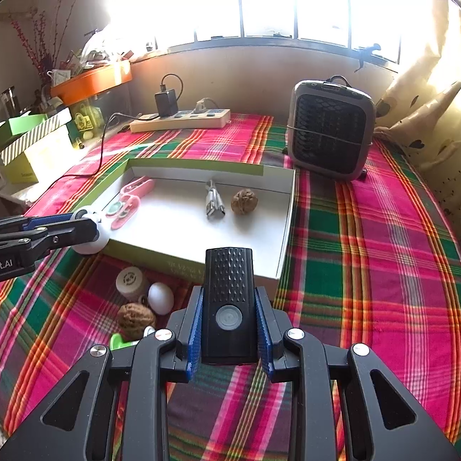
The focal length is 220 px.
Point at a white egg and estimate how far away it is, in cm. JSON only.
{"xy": [160, 298], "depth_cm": 15.4}
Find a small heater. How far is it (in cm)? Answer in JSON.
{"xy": [330, 131], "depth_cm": 23.1}
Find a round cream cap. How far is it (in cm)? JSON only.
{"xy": [129, 281], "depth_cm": 16.9}
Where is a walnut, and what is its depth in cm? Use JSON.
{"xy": [135, 319], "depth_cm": 13.9}
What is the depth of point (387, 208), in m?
0.23
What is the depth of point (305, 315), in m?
0.16
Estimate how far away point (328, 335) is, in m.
0.14
